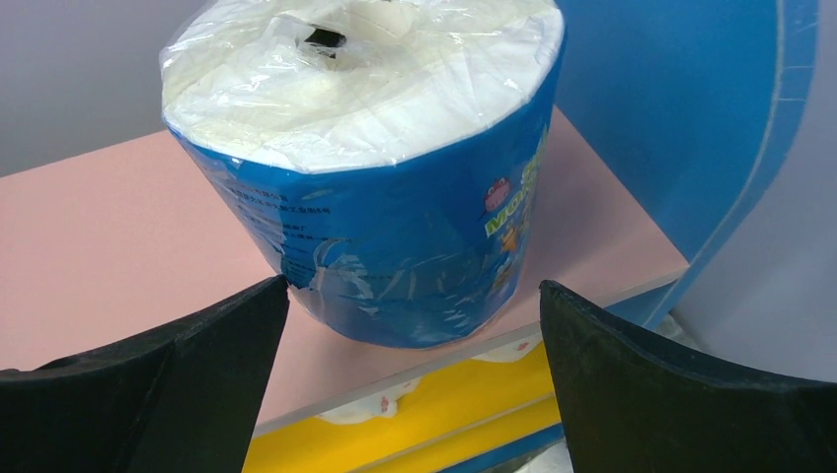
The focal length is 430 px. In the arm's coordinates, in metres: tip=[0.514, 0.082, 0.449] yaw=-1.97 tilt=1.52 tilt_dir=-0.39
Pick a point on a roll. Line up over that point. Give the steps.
Roll: pixel (358, 108)
Where the gripper would land: (409, 288)
Offset right in the picture ≈ 0.002 m
Offset up in the picture ≈ 0.003 m
Picture right, in the arm's axes = (cos(yaw), sin(yaw)) = (cos(-1.97), sin(-1.97)) = (-0.389, -0.921)
Picture up, in the arm's axes = (-sin(yaw), cos(yaw)) = (0.921, -0.389)
Move = offset right × picture right + offset up × picture up = 0.002 × (-0.389, -0.921) + 0.003 × (0.921, -0.389) = (0.002, -0.003) m
New position = tip + move = (0.514, 0.082) + (0.002, -0.003) = (0.516, 0.079) m
Distance to move = √(0.002² + (-0.003)²) = 0.004 m
Lined up already (within 0.02 m)? 0.004 < 0.02, so yes
